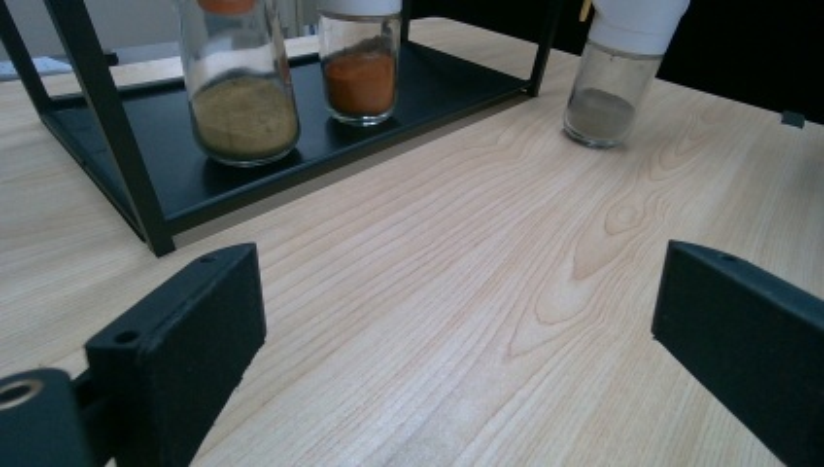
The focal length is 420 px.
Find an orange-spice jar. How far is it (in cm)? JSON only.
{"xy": [360, 59], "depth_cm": 30.8}
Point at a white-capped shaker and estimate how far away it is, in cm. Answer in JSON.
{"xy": [617, 69], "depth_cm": 32.3}
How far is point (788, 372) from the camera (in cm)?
6.6
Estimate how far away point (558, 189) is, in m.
0.310
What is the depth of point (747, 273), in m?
0.075
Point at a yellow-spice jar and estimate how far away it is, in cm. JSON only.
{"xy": [238, 82], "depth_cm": 24.3}
